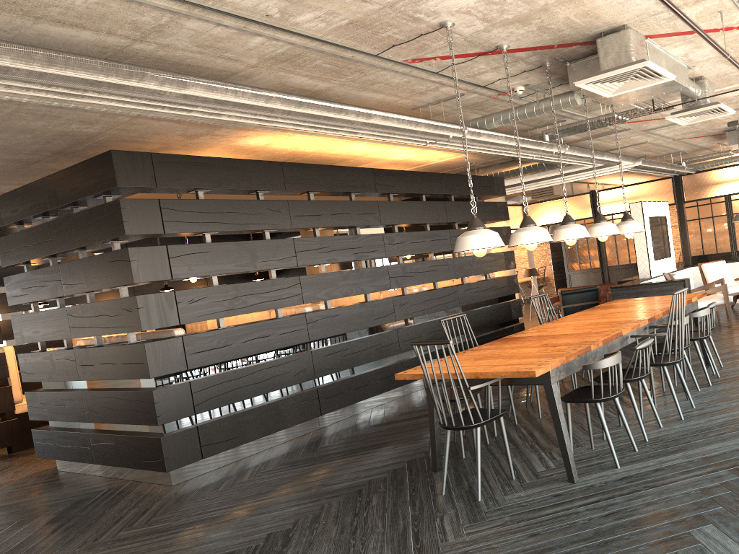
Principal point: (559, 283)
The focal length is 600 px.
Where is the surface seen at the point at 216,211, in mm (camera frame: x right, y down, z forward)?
(-3089, -641, 5391)

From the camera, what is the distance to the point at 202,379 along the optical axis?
515 centimetres

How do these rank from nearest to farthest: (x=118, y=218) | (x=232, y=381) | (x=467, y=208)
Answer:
(x=118, y=218)
(x=232, y=381)
(x=467, y=208)

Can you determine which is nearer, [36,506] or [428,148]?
[36,506]

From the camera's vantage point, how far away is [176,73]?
11.4 feet

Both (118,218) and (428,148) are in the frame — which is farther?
(428,148)

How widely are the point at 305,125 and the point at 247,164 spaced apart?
1.31 meters

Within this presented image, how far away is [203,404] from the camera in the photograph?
5.14 m

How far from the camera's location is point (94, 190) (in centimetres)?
490

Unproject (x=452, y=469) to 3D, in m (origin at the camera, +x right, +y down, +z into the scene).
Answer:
(-0.78, 1.36, 4.39)

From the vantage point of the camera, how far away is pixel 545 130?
284 inches

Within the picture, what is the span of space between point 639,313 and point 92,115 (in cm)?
493

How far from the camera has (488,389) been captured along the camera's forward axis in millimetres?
3819

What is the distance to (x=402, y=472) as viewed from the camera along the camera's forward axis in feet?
14.7

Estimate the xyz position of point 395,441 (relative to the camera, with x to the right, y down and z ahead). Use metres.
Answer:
(-1.45, 1.41, 5.32)

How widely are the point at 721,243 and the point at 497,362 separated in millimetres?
10395

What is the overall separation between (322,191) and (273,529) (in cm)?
376

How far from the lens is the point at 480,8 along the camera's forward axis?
12.8 ft

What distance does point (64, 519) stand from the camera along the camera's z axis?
4.48 m

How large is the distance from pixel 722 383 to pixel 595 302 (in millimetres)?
4900

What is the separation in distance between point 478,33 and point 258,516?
11.9ft

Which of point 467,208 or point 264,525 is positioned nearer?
point 264,525

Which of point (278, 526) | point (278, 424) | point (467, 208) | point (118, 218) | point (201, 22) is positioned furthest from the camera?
point (467, 208)
